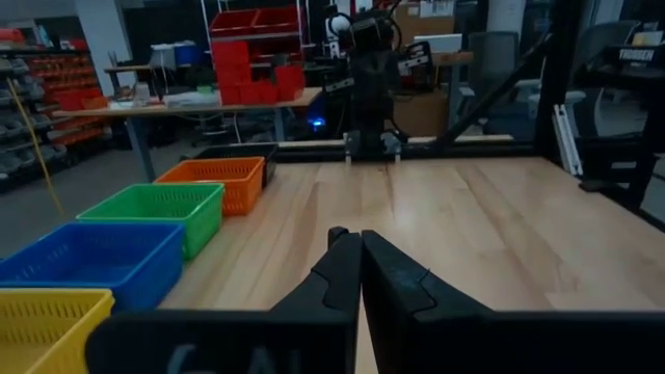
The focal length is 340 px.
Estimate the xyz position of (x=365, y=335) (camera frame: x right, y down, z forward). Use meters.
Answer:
(0.028, 0.134, 0.310)

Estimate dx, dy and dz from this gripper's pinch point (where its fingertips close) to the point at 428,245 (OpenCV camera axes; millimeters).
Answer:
(113, 54, 333)

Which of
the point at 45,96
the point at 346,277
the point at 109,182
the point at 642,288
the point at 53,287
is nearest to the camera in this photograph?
the point at 346,277

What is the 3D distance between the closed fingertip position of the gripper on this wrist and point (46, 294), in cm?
33.1

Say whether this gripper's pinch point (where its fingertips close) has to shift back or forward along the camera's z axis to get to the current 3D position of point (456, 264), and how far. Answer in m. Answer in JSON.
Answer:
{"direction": "forward", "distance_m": 0.291}

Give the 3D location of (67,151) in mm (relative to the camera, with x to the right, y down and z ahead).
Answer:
(-3153, -460, 3913)

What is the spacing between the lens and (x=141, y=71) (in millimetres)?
4282

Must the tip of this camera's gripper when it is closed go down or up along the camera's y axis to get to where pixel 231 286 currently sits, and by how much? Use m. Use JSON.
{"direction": "down", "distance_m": 0.090}

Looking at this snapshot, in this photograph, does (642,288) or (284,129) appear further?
(284,129)

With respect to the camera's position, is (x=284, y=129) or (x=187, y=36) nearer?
(x=284, y=129)

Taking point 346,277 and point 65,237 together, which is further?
point 65,237

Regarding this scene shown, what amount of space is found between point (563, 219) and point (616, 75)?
1.543 ft

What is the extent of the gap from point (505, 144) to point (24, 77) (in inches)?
190.78

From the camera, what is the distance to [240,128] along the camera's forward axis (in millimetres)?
3650

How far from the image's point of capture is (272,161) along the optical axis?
696 mm

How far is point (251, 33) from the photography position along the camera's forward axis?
3.716 m

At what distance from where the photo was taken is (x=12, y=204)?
3.000m

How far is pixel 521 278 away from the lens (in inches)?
14.59

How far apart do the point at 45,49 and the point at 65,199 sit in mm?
2188

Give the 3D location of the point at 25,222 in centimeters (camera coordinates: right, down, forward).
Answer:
(-244.0, 25.7, 262.2)

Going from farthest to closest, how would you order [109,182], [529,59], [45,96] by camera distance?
1. [45,96]
2. [109,182]
3. [529,59]

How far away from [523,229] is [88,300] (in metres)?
0.511

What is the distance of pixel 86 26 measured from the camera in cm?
434.4

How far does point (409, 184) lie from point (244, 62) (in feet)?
6.428

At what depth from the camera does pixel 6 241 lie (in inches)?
93.30

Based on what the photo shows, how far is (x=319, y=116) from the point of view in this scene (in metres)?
3.215

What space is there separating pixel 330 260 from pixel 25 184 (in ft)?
15.354
